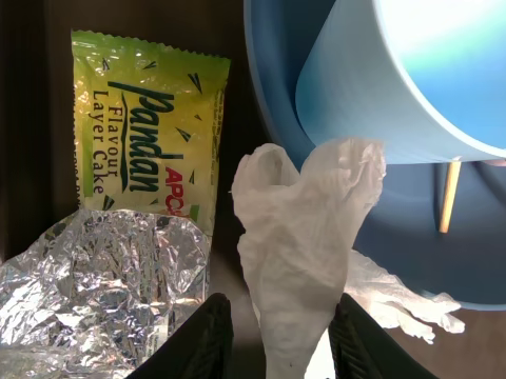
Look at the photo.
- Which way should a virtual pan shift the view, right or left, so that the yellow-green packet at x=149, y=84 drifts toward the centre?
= left
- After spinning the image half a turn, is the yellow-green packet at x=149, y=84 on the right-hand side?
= yes
